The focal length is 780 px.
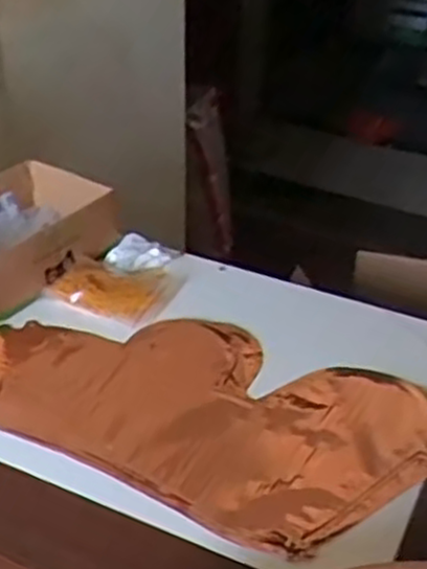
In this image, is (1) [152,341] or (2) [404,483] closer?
(2) [404,483]

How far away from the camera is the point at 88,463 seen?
2.017ft

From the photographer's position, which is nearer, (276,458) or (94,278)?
(276,458)

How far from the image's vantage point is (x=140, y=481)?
0.595 metres

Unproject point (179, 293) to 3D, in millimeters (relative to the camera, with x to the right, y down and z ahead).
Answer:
(-36, 10, 828)

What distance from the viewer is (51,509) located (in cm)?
58.0

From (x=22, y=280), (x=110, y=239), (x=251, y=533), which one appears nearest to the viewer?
(x=251, y=533)

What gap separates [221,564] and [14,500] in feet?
0.554

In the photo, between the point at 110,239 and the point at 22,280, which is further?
the point at 110,239

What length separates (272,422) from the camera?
663 millimetres

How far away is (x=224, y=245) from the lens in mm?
2972

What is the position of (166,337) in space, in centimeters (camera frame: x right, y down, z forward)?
(-4.5, 5.1, 75.4)

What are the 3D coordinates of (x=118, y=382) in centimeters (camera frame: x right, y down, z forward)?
(-8.7, 9.0, 71.1)

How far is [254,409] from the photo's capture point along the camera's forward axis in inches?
26.69

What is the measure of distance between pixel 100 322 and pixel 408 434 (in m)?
0.313

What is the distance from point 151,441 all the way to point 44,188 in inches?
14.59

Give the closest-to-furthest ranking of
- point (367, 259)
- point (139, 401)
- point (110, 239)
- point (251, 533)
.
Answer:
point (251, 533) → point (139, 401) → point (110, 239) → point (367, 259)

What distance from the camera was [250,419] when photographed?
0.665 metres

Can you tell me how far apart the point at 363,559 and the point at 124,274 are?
403 millimetres

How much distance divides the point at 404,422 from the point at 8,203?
0.497 meters

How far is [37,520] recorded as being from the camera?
571 mm

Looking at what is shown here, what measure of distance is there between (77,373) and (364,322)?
30.6 cm

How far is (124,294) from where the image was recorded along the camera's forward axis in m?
0.794
